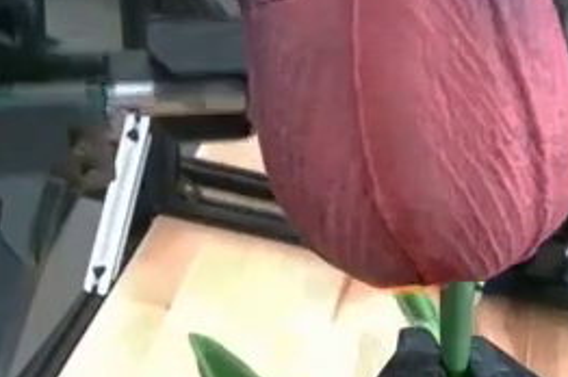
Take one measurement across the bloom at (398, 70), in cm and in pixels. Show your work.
Actual size ≈ 3.8 cm
Opposite edges: (248, 95), (567, 44)
Apparent size = √((567 - 248)² + (95 - 44)²) = 323 px
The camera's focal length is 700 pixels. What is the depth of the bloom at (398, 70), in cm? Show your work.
Depth = focal length · actual size / apparent size = 700 · 3.8 / 323 = 8.2 cm
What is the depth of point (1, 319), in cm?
17.8
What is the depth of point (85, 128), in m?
0.187
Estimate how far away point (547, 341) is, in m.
0.625
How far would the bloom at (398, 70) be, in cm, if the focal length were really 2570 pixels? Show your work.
Depth = focal length · actual size / apparent size = 2570 · 3.8 / 323 = 30.2 cm
